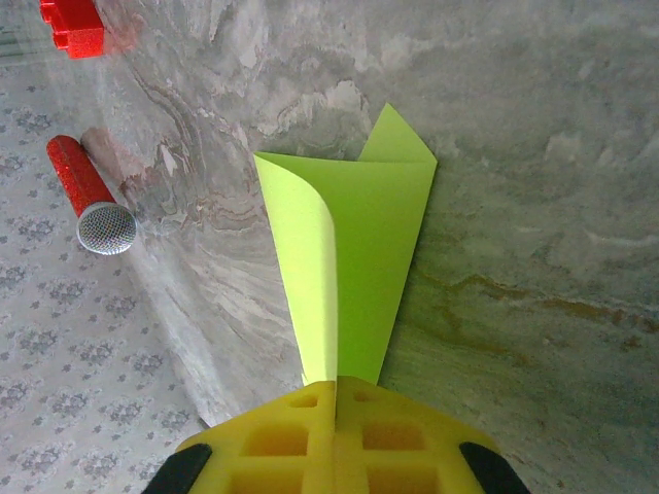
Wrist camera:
### For pixel (418, 81) and pixel (22, 148), whose distance to the camera is larger? Tell me briefly.
I think pixel (22, 148).

### The folded sheet at (360, 247) or pixel (279, 139), which one's closer? Tell me briefly.
The folded sheet at (360, 247) is nearer.

### How far does the camera sit from pixel (168, 186) in centimeters? Round it. Tell me briefly.
Roughly 25 cm from the viewpoint.

### Depth estimate for pixel (408, 226), please. Measure in centimeters. Round it. Tell me briefly.
Roughly 9 cm from the viewpoint.

